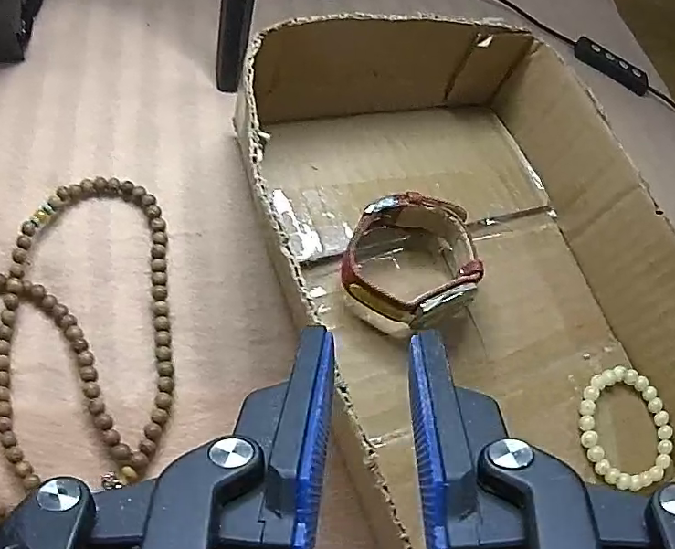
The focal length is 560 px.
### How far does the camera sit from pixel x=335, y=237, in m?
Roughly 0.251m

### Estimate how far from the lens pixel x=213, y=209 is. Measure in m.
Roughly 0.250m

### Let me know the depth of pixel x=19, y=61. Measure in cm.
Roughly 25.7cm

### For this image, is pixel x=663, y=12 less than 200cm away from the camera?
Yes

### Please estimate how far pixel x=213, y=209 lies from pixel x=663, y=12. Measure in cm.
Roughly 147.9cm

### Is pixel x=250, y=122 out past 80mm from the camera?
Yes

